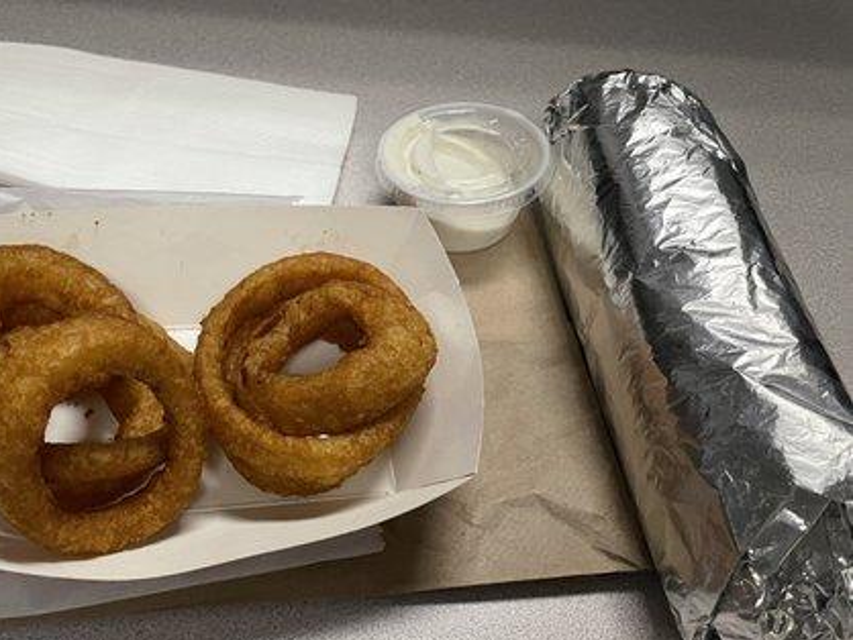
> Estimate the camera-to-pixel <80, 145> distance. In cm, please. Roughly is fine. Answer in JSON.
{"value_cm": 57}
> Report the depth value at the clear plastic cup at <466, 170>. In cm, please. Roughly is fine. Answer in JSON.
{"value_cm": 55}
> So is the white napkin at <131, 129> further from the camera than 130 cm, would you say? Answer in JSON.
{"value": false}
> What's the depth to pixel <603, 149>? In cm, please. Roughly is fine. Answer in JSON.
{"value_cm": 53}
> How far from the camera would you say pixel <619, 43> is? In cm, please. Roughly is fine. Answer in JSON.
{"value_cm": 66}
